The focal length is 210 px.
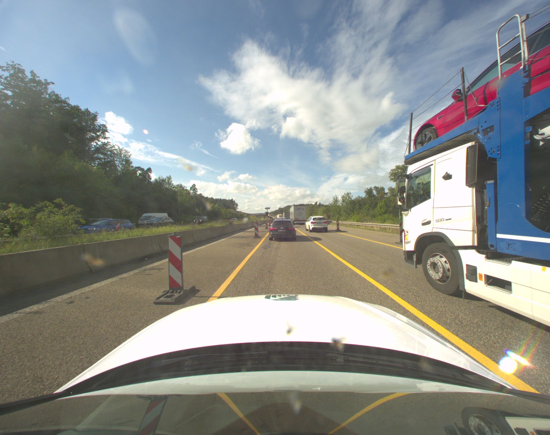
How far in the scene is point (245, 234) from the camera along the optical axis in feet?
63.9

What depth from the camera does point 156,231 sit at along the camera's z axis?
32.8 feet

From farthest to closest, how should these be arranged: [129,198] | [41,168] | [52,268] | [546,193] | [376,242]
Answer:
1. [129,198]
2. [41,168]
3. [376,242]
4. [52,268]
5. [546,193]

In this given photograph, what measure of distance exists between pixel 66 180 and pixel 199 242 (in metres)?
24.4

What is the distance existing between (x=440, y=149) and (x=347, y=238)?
1059cm

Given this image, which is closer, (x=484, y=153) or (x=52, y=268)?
(x=484, y=153)

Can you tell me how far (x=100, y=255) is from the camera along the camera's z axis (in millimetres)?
6480

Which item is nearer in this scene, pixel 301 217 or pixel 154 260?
pixel 154 260

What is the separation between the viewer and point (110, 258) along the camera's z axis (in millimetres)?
6755

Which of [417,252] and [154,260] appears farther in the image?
[154,260]

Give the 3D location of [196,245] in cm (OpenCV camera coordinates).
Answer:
(-477, 166, 1197)

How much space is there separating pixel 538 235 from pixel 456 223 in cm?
91

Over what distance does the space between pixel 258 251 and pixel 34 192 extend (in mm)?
26759

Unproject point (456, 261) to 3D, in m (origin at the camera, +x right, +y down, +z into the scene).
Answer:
(3.14, 0.79, 3.63)

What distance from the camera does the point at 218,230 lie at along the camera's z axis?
1830 cm

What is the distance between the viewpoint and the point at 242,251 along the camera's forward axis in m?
9.42

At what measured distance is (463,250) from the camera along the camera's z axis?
3.61 metres

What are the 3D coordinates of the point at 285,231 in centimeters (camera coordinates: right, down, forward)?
(40, 95, 1320)

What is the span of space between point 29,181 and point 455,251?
116 ft

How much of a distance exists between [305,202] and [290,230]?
1168 inches

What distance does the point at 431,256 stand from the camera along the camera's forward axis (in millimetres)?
4284

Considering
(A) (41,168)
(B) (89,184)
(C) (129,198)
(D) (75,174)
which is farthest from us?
(C) (129,198)

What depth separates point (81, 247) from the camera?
5890 mm
